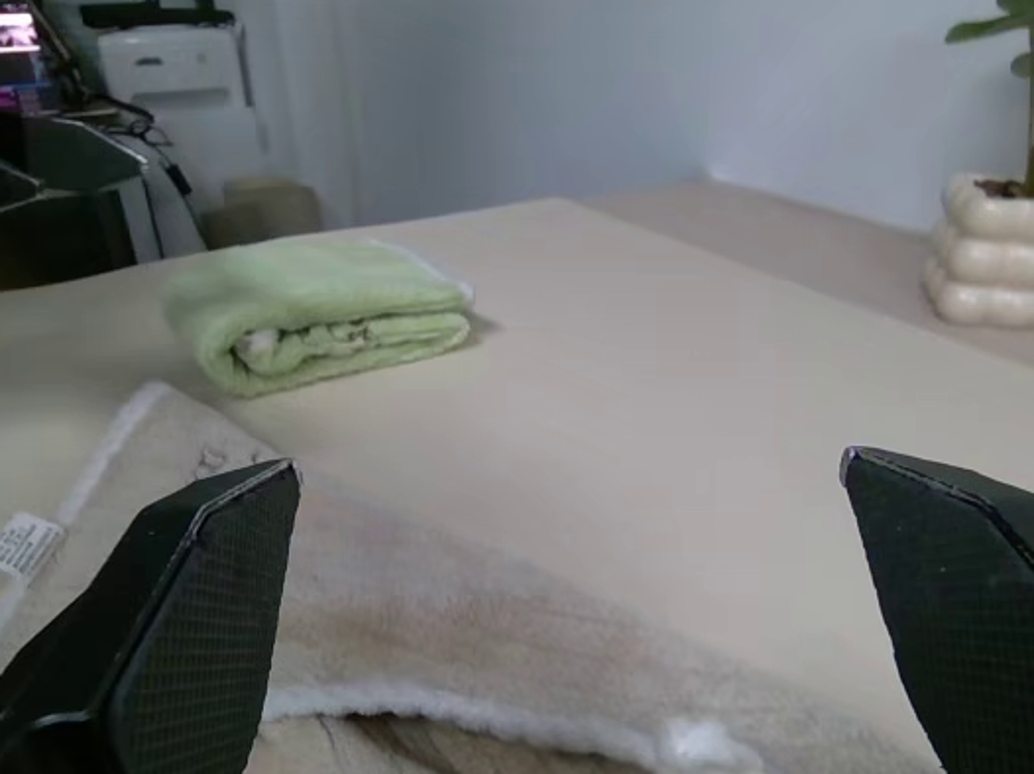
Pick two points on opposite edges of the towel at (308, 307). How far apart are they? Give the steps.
Actual span: about 15.4 cm
Endpoints: (180, 336), (443, 278)
Span in pixels = sqrt((443 - 180)^2 + (336 - 278)^2) = 269 px
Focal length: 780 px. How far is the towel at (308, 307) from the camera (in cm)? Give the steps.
Distance from the camera = focal length * actual span / span in pixels = 780 * 15.4 / 269 = 44.7 cm
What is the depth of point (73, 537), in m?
0.30
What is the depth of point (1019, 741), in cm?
6.8
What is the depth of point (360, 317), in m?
0.43
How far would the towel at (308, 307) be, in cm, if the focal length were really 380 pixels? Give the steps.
Distance from the camera = focal length * actual span / span in pixels = 380 * 15.4 / 269 = 21.8 cm
